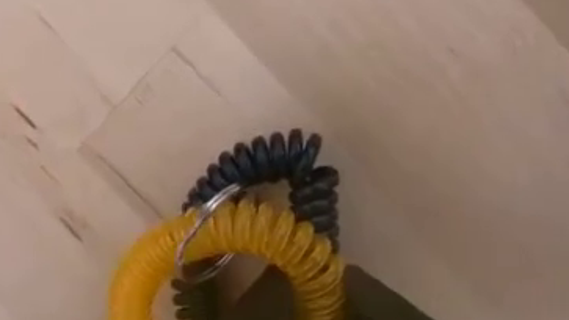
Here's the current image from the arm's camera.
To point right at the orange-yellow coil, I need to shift 1.4 cm left and 1.7 cm up.
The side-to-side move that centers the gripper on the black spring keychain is 1.0 cm left.
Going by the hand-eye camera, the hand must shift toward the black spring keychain up.
